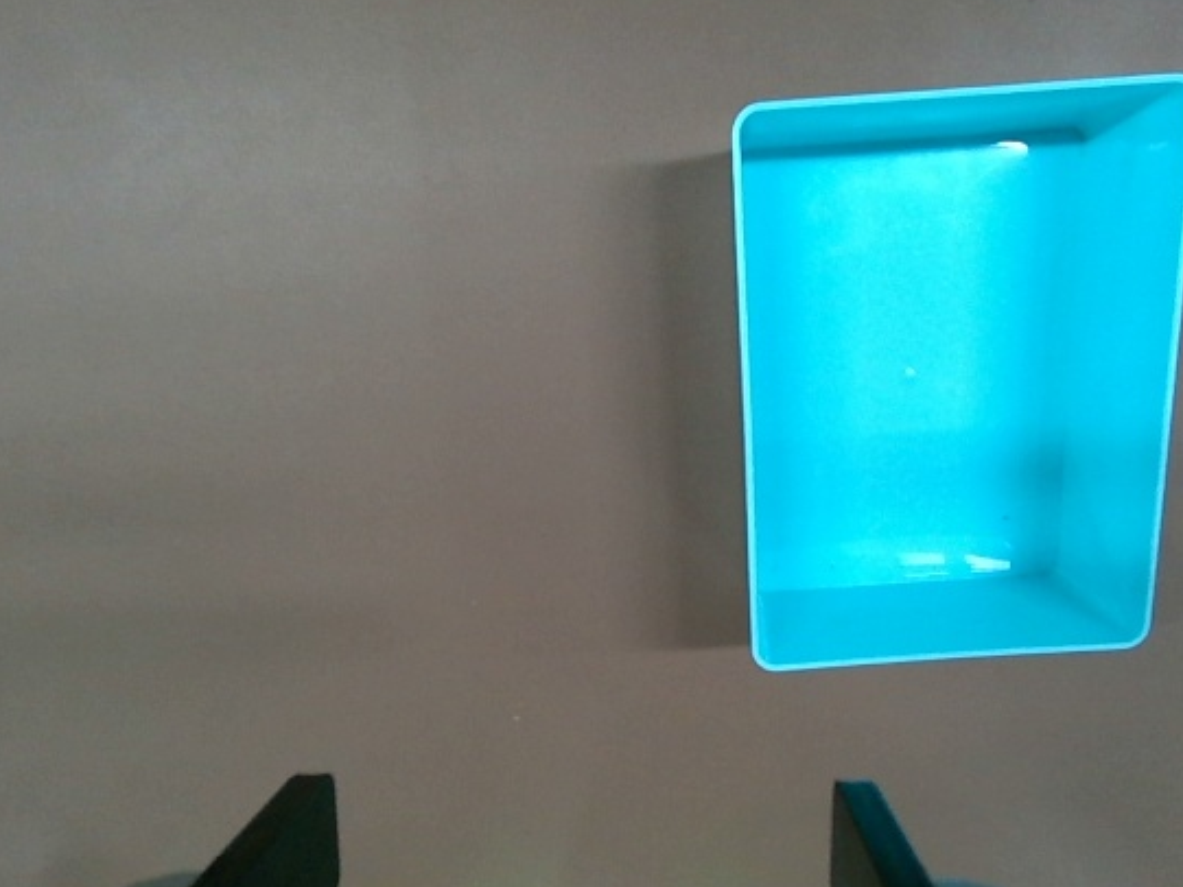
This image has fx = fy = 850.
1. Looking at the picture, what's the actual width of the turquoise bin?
~25.0 centimeters
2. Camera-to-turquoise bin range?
~54.9 centimeters
